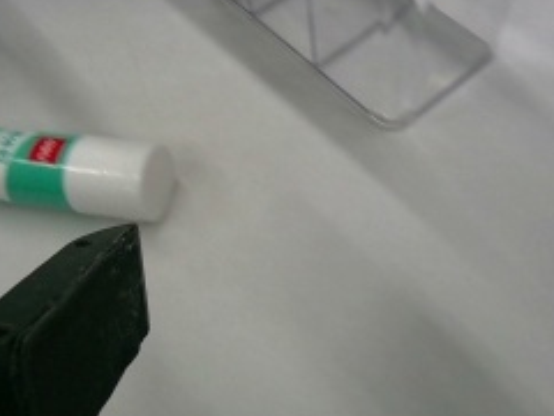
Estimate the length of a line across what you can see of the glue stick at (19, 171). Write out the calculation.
Real span: about 2.3 cm
Endpoints: (15, 203), (25, 131)
Span in the image = sqrt((25 - 15)^2 + (203 - 131)^2) = 73 px
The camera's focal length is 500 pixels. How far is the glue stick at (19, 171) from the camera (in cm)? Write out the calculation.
Depth = focal length * real span / span in the image = 500 * 2.3 / 73 = 15.8 cm
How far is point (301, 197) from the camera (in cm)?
17.2
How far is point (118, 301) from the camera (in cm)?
8.2
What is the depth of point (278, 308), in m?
0.154
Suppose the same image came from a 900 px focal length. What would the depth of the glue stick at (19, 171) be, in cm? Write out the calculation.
Depth = focal length * real span / span in the image = 900 * 2.3 / 73 = 28.4 cm
